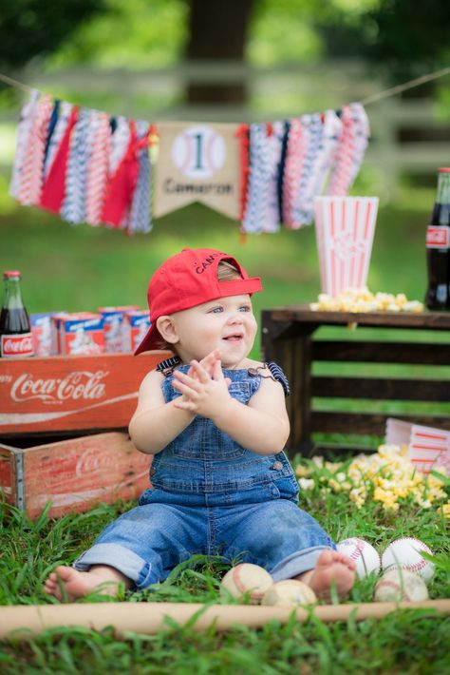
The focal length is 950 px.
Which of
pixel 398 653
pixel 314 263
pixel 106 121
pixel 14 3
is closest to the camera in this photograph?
pixel 398 653

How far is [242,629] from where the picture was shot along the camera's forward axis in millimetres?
2320

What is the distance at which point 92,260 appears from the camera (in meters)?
9.66

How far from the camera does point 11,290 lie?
3494 mm

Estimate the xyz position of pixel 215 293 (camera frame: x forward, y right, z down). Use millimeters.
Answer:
(2795, -27, -130)

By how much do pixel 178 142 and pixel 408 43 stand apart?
333 inches

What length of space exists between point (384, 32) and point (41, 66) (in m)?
4.84

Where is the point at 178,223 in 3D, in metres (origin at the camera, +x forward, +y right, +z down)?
(11.70, -0.58, -1.40)

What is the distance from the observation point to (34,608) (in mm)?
2379

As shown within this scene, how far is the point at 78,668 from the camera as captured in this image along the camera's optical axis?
223cm

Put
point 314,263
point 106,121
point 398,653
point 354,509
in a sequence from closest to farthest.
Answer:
point 398,653, point 354,509, point 106,121, point 314,263

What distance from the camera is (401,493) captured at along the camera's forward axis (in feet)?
11.4

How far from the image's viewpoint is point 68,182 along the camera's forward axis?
178 inches

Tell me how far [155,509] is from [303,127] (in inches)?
90.5

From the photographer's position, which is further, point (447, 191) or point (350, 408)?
point (350, 408)

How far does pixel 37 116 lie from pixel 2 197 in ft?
37.3

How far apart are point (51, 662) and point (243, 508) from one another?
831mm

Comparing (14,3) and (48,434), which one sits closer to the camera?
(48,434)

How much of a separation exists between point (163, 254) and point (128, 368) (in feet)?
20.8

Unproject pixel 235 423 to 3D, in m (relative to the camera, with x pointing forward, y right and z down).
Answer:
(2.64, 0.03, 0.24)

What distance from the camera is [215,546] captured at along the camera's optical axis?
2.90 m

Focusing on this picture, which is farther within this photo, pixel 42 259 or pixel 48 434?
pixel 42 259

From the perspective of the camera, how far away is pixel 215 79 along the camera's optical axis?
1360 centimetres
